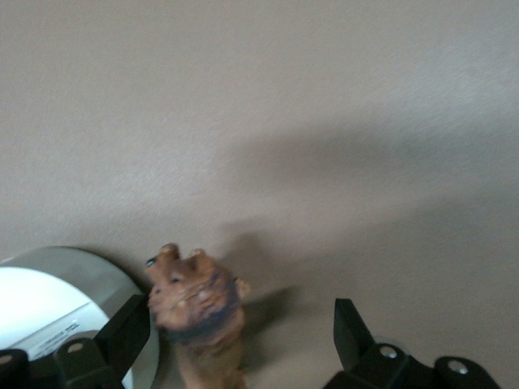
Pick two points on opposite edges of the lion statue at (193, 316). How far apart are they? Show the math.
Real span: about 3.7 cm
Opposite edges: (154, 316), (244, 316)
Span in the image = 244 - 154 = 90 px
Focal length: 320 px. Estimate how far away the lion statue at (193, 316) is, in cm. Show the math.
Depth = focal length * real span / span in the image = 320 * 3.7 / 90 = 13.2 cm
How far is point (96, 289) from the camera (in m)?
0.159
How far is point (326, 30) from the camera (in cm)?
16.8
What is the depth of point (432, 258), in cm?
17.7
